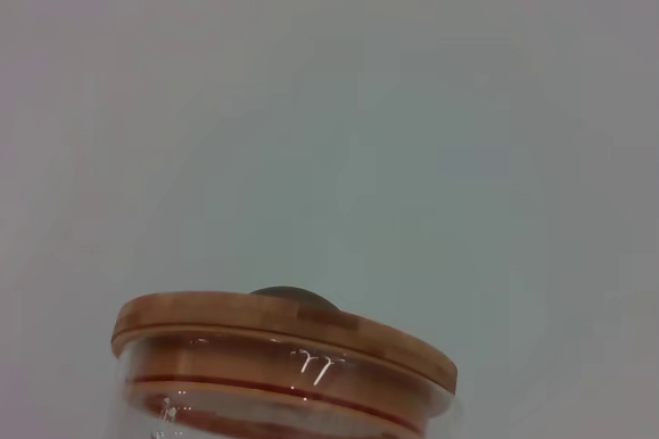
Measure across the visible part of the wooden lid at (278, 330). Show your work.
Actual size ≈ 12.6 cm
Edge pixels: (120, 313), (432, 347)
Apparent size = √((432 - 120)² + (347 - 313)²) = 314 px
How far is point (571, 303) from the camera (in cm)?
41.2
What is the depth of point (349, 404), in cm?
25.9
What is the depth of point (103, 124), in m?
0.444
